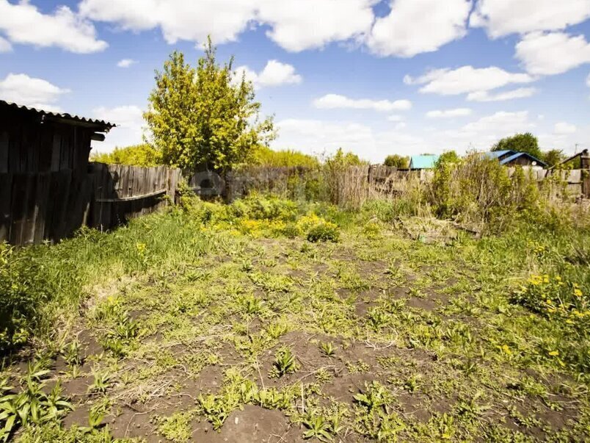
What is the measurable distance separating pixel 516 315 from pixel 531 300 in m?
0.39

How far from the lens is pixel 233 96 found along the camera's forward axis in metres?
12.3

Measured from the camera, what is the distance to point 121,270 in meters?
4.60

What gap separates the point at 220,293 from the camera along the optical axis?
4280 mm

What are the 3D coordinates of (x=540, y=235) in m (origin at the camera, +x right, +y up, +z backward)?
(5.06, -0.29, -7.30)

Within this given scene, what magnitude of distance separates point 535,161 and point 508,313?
39907mm

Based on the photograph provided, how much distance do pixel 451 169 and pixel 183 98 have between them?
8.96m

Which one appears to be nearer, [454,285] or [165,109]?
[454,285]

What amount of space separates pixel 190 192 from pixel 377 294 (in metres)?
7.38

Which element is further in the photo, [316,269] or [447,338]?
[316,269]

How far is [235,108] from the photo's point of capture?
12365mm

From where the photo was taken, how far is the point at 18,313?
3064 millimetres

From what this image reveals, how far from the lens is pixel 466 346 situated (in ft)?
11.3

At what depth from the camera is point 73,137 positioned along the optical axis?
238 inches

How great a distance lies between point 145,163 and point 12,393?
13511 mm

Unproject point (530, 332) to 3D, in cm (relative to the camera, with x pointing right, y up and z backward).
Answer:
(250, -118, -374)

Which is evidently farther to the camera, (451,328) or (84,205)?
(84,205)

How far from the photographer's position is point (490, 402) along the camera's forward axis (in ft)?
8.82

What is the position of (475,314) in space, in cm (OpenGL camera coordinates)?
(214, -111, -414)

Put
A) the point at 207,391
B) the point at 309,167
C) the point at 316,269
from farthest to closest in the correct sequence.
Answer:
1. the point at 309,167
2. the point at 316,269
3. the point at 207,391

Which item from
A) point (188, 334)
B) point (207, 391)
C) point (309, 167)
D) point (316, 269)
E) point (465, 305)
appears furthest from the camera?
point (309, 167)

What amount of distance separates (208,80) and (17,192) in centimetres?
862

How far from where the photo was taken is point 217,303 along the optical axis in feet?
13.2
